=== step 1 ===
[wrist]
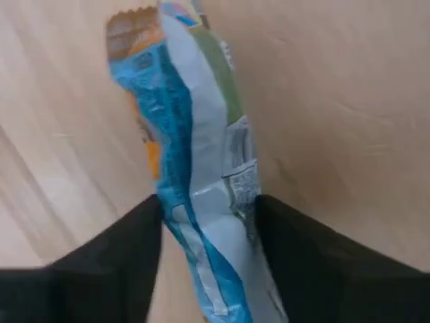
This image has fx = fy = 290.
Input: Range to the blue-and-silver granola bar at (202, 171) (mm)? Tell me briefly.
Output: Roughly 82 millimetres from the viewpoint.
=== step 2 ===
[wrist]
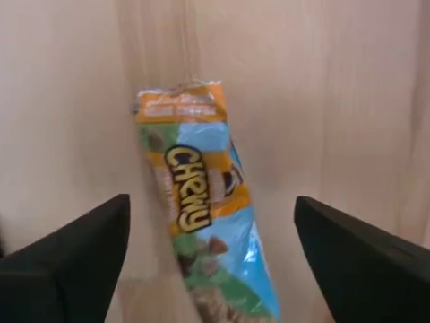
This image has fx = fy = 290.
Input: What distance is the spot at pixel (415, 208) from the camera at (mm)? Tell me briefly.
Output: About 127 millimetres from the camera.
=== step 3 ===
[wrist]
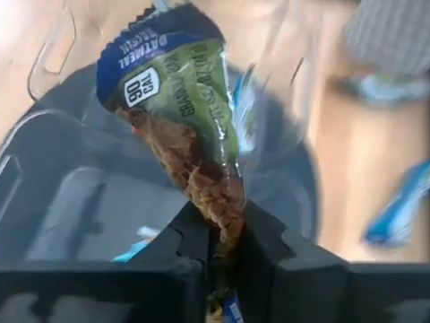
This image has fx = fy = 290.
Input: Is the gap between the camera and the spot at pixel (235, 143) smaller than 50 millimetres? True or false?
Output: False.
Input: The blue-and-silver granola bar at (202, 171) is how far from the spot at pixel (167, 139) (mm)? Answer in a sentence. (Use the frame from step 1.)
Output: They're about 13 millimetres apart.
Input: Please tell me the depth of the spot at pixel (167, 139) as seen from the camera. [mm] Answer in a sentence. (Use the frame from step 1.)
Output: I'd estimate 78 millimetres.
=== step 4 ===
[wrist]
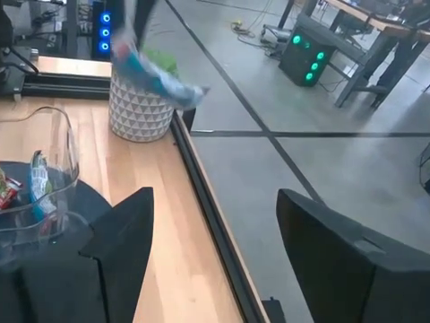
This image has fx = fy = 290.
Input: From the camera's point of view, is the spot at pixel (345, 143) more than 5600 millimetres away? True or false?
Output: False.
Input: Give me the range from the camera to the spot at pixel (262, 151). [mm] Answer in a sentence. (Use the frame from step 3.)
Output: It's roughly 369 millimetres from the lens.
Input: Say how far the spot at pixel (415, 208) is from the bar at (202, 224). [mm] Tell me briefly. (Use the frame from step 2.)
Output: Around 91 millimetres.
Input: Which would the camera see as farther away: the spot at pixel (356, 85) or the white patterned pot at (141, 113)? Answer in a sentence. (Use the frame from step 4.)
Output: The spot at pixel (356, 85) sits farther back.
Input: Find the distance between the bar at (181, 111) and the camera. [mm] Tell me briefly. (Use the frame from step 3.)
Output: Depth: 78 millimetres.
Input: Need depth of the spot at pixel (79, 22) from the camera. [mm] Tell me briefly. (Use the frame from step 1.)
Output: 93 millimetres, roughly.
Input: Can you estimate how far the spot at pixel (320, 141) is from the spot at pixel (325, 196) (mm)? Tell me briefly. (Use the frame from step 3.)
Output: Roughly 74 millimetres.
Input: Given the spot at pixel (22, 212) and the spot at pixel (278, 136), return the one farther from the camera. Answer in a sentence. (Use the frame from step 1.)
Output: The spot at pixel (22, 212) sits farther back.
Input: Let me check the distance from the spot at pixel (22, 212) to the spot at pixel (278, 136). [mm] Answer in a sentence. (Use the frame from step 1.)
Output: They're about 111 millimetres apart.
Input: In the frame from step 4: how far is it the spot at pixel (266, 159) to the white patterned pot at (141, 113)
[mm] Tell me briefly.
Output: approx 1760 millimetres
